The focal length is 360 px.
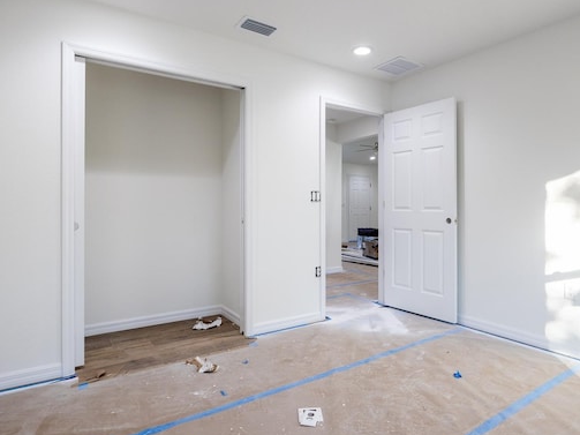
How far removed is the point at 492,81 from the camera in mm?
3139

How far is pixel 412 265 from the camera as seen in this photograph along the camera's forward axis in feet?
12.4

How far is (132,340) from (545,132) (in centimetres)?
387

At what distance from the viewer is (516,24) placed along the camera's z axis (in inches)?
107

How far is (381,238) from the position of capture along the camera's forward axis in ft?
13.6

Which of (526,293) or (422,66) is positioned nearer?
(526,293)

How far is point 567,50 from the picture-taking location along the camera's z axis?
2623 millimetres

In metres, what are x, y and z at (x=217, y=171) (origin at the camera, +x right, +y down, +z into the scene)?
(-0.78, -0.50, 3.98)

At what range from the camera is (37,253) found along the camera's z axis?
2467 millimetres

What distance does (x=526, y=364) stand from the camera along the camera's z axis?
2.50m

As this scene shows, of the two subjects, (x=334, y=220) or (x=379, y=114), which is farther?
(x=334, y=220)

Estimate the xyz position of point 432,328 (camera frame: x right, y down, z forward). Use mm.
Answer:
(1353, 1044, 3299)

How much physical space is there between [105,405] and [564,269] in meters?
3.30

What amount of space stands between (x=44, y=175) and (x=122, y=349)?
146cm

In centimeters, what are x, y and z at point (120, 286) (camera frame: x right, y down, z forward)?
(-158, 65, 349)

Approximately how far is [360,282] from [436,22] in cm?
372

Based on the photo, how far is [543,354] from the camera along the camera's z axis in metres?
2.65

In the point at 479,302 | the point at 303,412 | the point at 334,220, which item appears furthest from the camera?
the point at 334,220

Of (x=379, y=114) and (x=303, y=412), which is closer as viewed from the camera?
(x=303, y=412)

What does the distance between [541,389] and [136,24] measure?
3.76m

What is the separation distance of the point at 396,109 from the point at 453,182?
48.3 inches

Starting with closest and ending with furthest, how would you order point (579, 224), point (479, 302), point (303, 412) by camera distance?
point (303, 412), point (579, 224), point (479, 302)

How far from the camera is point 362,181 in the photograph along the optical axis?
11469 mm
